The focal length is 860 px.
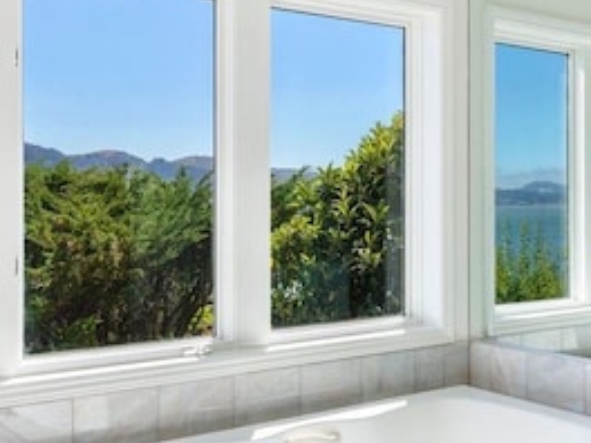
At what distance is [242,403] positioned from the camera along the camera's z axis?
10.4ft

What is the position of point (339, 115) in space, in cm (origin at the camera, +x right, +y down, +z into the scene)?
(19, -45, 370)

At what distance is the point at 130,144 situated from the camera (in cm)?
314

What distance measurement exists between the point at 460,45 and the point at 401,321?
125 cm

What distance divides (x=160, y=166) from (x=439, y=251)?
1315mm

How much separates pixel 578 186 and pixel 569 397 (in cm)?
87

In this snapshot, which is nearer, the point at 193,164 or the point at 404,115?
the point at 193,164

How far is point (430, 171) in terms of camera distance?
3.82 m

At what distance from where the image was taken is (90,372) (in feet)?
9.65

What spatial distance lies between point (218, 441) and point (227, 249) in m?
0.79

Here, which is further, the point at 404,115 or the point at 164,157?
the point at 404,115

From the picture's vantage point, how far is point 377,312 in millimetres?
3783

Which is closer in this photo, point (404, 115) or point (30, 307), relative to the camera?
point (30, 307)

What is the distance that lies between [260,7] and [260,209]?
771mm

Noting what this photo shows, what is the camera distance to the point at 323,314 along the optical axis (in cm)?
362

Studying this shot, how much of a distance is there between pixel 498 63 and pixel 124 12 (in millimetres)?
1634

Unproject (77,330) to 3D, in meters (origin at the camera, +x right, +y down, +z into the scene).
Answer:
(-0.75, 0.38, 3.02)

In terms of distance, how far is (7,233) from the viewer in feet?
9.34

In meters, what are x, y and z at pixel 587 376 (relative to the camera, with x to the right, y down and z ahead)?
(1.14, 0.61, 3.27)

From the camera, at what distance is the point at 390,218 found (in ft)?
12.6

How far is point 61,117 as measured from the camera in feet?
9.90
